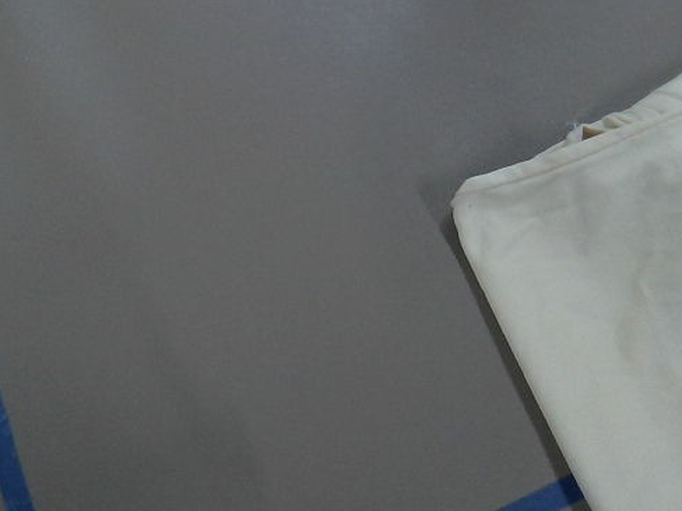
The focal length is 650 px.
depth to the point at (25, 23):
31.0 centimetres
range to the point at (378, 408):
26.5 centimetres
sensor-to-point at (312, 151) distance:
29.6 centimetres
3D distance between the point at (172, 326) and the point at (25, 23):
17.0 centimetres
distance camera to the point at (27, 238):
28.0 centimetres
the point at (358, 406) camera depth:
26.4 centimetres
